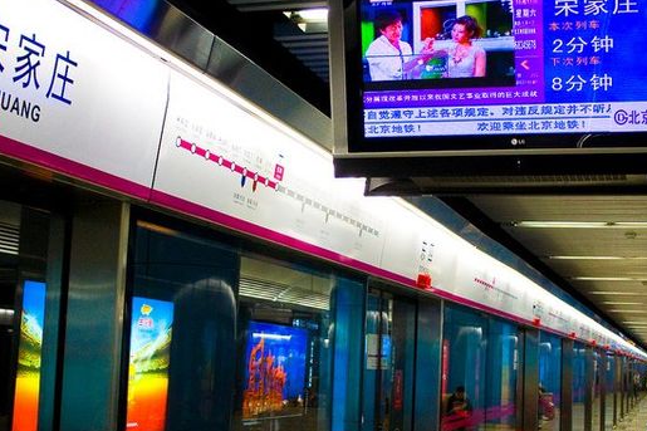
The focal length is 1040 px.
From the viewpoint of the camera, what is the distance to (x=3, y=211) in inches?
129

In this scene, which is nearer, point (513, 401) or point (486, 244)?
point (486, 244)

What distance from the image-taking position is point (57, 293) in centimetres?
353

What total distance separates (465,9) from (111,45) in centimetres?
113

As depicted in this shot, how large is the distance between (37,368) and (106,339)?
0.25m

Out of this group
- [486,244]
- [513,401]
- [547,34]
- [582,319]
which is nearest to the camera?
[547,34]

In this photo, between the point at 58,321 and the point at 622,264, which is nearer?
the point at 58,321

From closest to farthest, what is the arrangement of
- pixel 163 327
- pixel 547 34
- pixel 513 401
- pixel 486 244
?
pixel 547 34 < pixel 163 327 < pixel 486 244 < pixel 513 401

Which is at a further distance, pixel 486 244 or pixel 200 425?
pixel 486 244

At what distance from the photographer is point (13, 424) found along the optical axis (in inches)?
128

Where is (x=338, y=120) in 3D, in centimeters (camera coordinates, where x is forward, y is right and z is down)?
(346, 5, -32)

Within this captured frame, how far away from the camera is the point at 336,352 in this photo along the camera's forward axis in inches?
232

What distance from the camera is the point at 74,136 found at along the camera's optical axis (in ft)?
10.2

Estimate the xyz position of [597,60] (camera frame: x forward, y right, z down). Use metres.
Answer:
(3.25, 0.85, -0.48)

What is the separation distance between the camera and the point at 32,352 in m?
3.36

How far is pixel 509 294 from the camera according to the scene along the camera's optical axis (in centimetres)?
1161

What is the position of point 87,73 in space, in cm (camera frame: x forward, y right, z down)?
(315, -72, -43)

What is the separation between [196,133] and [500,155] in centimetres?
119

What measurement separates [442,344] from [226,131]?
15.7ft

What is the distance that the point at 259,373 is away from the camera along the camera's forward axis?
4.90 m

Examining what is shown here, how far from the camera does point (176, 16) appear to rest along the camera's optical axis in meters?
3.47

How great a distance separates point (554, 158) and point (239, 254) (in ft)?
5.74

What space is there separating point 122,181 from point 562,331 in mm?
14177
